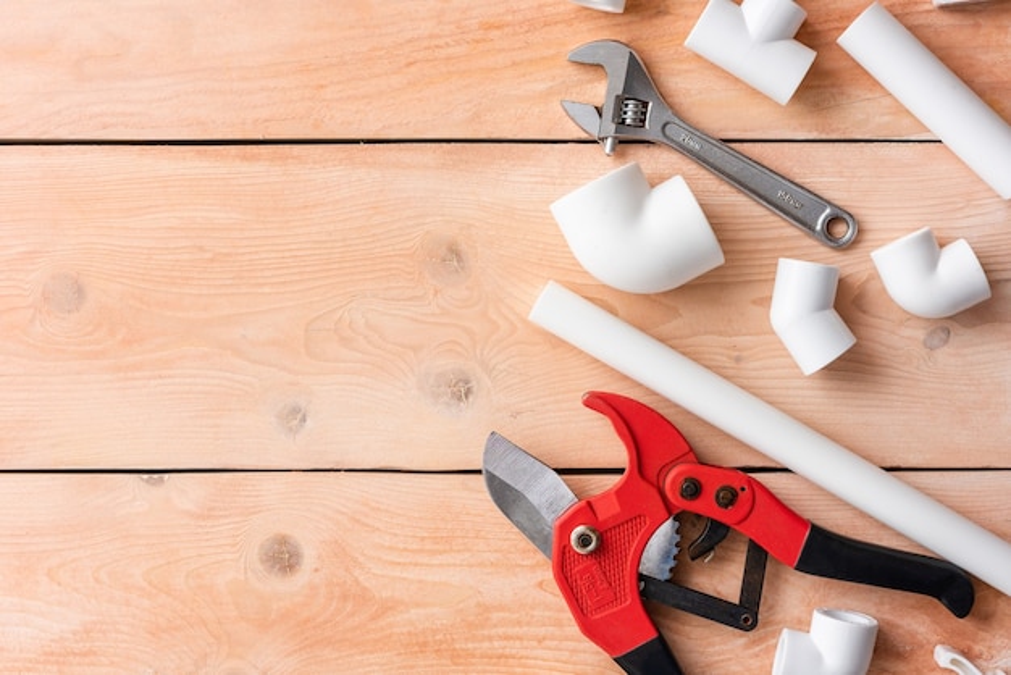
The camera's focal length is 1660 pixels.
Q: I'm about to grab the wrench handle @ (763,184). How wide is it?
A: Something like 1.5 centimetres.
Q: Next: overall length of the white pvc elbow fitting @ (638,231).
A: Somewhere around 8.0 centimetres.
Q: Quick question, how long is the wrench handle @ (763,184)?
A: My estimate is 10.1 centimetres.
Q: The black plastic grip @ (885,569) width?
A: 1.8 centimetres
Q: How long is the black plastic grip @ (885,569) at its longest point?
A: Best guess, 8.0 centimetres.
Q: What's the physical length of the adjustable wrench?
A: It's about 15.4 centimetres long.
Q: How far from the adjustable wrench @ (672,131) is the wrench handle @ (763,184)?
A: Around 4.8 centimetres, point to point.
Q: From this vantage point, how far off is the black plastic grip @ (885,569)?
A: Maybe 75.2 centimetres.
